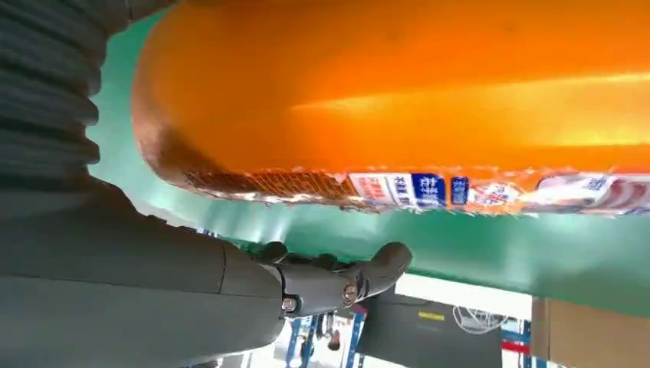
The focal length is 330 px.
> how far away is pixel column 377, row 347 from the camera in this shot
around 1.039 m
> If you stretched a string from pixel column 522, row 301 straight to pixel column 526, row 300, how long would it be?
around 0.013 m
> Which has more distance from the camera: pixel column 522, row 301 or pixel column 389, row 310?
pixel column 389, row 310
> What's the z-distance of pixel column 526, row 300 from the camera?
around 0.757 m
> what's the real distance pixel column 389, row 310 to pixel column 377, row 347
around 0.117 m
